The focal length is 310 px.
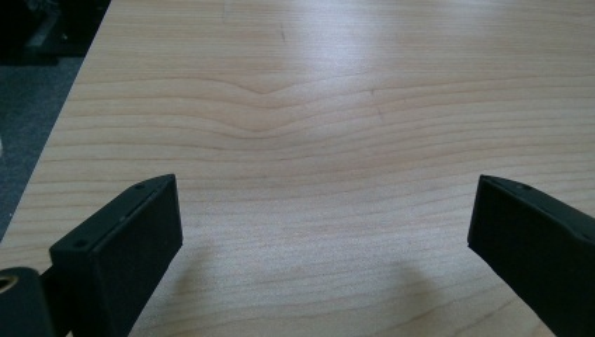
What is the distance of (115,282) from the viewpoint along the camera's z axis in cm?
6.1

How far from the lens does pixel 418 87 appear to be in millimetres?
164

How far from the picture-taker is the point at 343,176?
0.130 m

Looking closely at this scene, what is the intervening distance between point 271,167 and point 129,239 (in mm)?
71

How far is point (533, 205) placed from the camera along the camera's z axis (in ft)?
0.234

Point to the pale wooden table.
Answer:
(316, 106)

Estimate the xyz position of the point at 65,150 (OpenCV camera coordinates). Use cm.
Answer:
(-9.8, -0.8, 12.7)

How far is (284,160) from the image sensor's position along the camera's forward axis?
13.2 cm

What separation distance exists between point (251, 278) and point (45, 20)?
170.0cm

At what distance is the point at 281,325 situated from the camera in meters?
0.097

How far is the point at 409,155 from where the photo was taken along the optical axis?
0.453 ft

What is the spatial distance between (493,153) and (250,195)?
0.114m

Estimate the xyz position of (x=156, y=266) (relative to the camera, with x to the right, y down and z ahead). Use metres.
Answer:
(-0.036, 0.025, 0.077)

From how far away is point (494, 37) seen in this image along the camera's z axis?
19.8cm

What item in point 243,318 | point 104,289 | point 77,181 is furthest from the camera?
point 77,181

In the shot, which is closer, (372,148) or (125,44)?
(372,148)

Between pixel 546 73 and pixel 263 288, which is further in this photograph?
pixel 546 73

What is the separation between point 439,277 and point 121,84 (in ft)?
0.544
